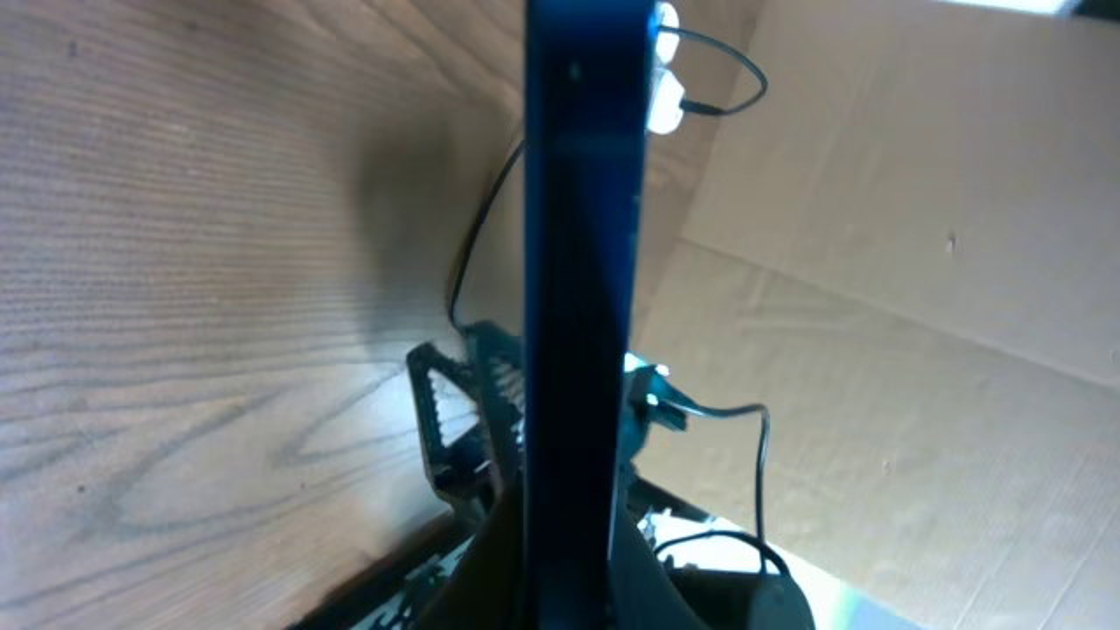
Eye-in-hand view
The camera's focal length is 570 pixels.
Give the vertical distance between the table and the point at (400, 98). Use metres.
0.000 m
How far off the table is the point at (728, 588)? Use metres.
0.242 m
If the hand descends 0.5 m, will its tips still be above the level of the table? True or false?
False
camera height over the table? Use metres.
0.223 m
